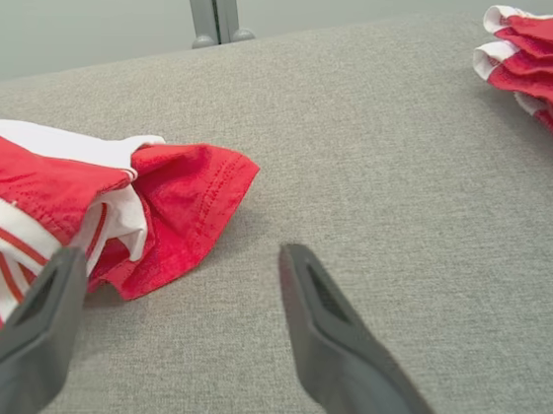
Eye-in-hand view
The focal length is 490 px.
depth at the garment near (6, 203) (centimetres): 17.6
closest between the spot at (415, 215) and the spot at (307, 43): spot at (415, 215)
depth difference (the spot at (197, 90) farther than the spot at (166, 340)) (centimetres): 17.0
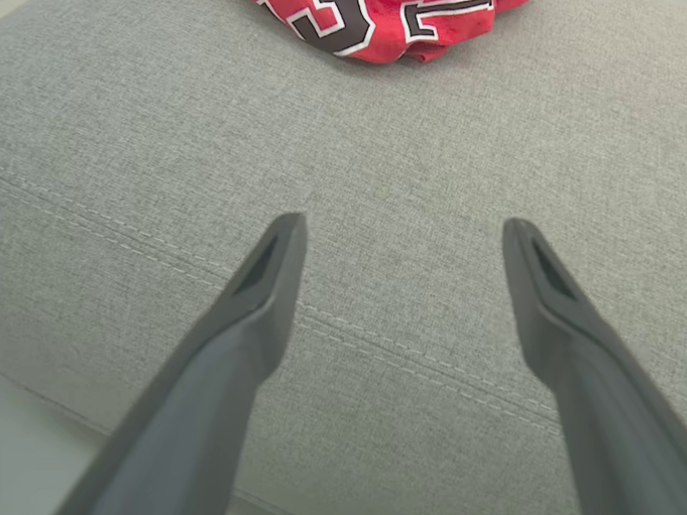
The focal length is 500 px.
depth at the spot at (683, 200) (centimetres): 25.1
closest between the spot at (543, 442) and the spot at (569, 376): spot at (569, 376)
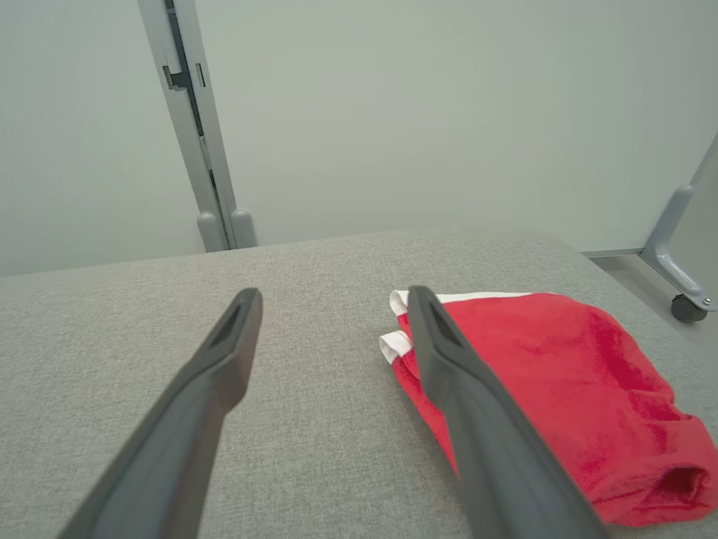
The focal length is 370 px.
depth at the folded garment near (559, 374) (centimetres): 23.7
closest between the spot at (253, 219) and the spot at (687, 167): spot at (253, 219)
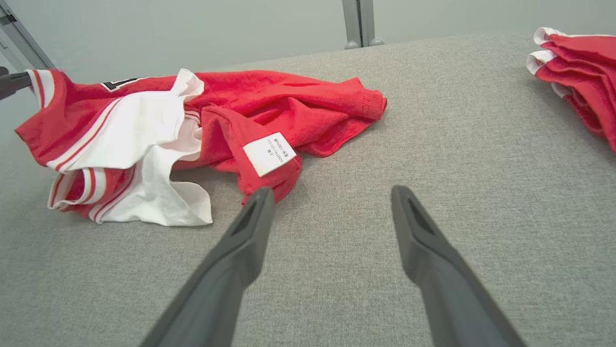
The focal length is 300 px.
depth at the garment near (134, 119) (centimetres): 28.2
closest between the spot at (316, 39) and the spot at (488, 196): spot at (488, 196)
